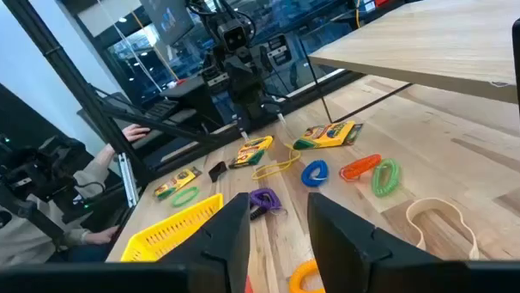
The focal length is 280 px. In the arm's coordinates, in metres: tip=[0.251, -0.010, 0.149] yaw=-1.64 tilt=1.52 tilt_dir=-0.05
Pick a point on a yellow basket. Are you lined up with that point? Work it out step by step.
Yellow basket: at (160, 237)
Going straight down, the gripper lands: below the picture
Offset right in the picture: about -0.234 m
Offset up in the picture: about 0.230 m
Picture right, in the arm's axes = (cos(yaw), sin(yaw)) = (cos(-1.64), sin(-1.64)) = (-0.069, -0.998)
Picture up, in the arm's axes = (-sin(yaw), cos(yaw)) = (0.998, -0.069)
Move = offset right * picture right + offset up * picture up = -0.234 * (-0.069, -0.998) + 0.230 * (0.998, -0.069) = (0.246, 0.218) m
New position = tip + move = (0.251, -0.010) + (0.246, 0.218) = (0.497, 0.208) m
Length of the move = sqrt(0.246^2 + 0.218^2) = 0.329 m
Lined up (within 0.02 m)? 0.329 >= 0.02, so no
